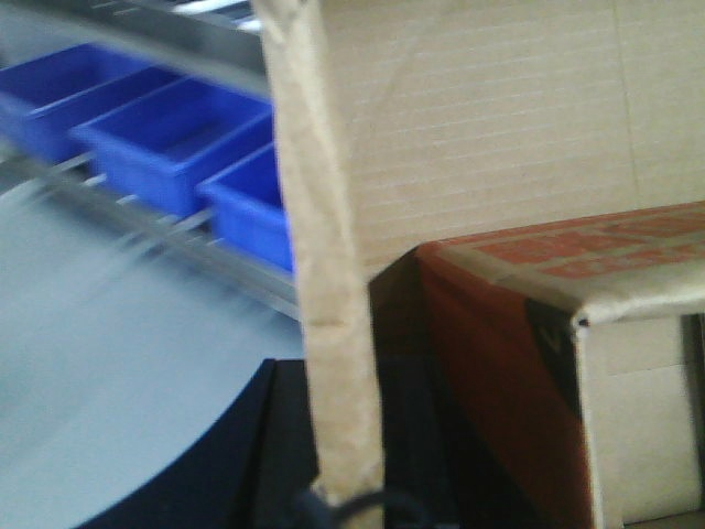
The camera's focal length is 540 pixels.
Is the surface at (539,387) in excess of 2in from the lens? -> Yes.
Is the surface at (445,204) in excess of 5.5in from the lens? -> Yes.
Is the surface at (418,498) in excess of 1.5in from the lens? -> Yes.
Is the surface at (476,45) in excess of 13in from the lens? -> No.
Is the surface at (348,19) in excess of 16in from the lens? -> No.
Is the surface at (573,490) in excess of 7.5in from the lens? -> No.
